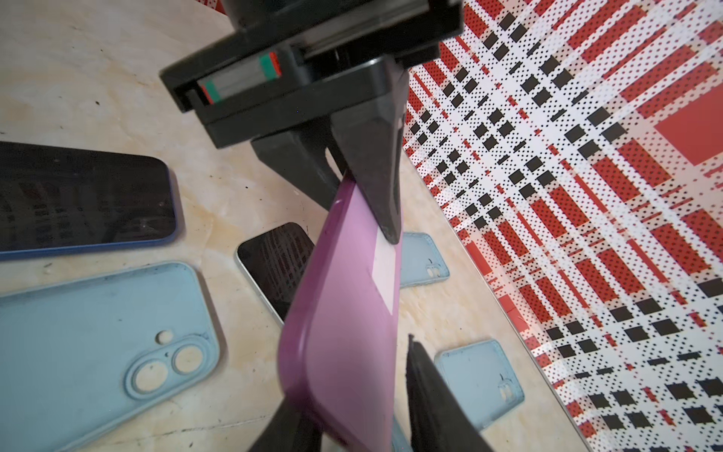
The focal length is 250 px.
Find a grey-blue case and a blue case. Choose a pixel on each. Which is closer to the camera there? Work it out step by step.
Grey-blue case: pixel (79, 330), depth ≈ 13.2 cm
Blue case: pixel (475, 369), depth ≈ 31.3 cm
Comparison: 13.2 < 31.3
Answer: grey-blue case
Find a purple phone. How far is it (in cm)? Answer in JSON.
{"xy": [337, 344], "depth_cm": 6.9}
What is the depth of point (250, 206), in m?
0.239
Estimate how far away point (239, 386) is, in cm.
16.3
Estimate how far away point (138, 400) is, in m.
0.132
